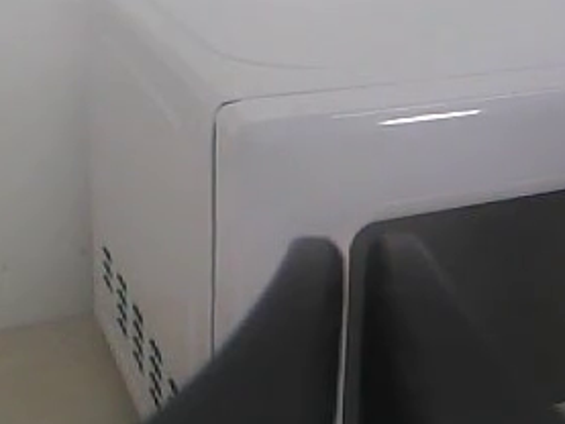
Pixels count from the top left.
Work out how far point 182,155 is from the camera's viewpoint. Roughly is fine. 0.46m
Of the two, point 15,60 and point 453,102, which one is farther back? point 15,60
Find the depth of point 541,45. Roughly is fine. 0.50m
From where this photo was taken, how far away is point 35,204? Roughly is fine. 0.70m
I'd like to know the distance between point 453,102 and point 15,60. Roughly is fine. 0.34m
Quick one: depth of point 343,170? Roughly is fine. 0.41m
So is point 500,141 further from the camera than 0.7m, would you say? no
